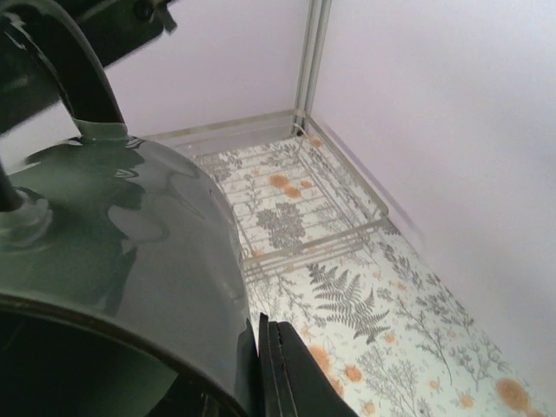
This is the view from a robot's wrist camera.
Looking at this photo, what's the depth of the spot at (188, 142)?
Somewhere near 80.1 cm.

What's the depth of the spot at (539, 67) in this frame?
It's roughly 42.5 cm from the lens.

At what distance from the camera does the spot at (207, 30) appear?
Maybe 66.4 cm.

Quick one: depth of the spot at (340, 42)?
I'd say 72.2 cm.

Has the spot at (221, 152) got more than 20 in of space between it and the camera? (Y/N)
Y.

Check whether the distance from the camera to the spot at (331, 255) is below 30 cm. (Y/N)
N.

